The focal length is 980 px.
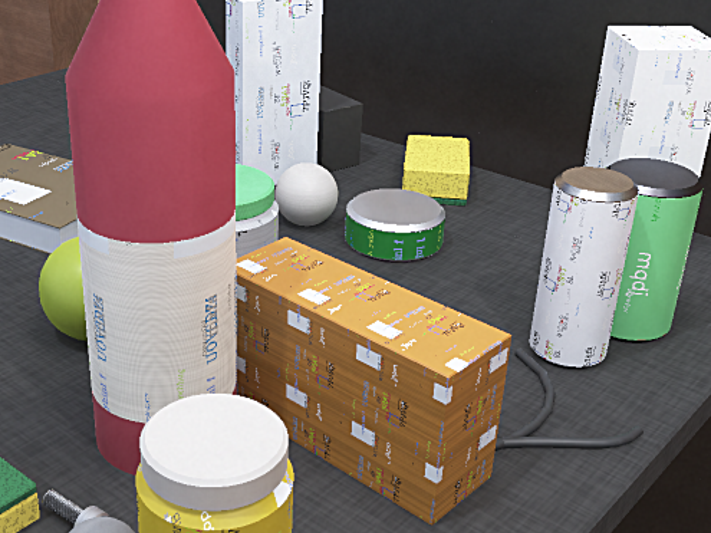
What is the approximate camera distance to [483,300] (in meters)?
0.783

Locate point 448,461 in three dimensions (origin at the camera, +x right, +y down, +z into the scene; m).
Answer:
(0.050, 0.106, 0.540)

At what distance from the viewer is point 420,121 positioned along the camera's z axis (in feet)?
4.087

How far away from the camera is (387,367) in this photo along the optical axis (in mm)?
533

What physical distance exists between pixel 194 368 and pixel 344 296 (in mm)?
97

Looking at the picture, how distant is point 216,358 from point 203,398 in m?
0.161

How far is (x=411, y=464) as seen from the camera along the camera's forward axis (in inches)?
21.49

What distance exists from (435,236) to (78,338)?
0.315 meters

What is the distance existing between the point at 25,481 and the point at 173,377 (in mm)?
99

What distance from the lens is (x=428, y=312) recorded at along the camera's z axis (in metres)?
0.562

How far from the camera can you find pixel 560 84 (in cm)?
111.2

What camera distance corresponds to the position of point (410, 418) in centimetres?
53.4

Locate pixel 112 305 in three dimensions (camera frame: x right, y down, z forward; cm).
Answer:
(-13.1, 2.1, 52.0)

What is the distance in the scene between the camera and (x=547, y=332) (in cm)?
69.5

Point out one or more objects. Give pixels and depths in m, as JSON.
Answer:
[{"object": "box", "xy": [275, 75], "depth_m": 0.914}, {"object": "can", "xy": [394, 226], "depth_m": 0.816}]

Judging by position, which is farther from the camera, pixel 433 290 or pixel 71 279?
pixel 433 290
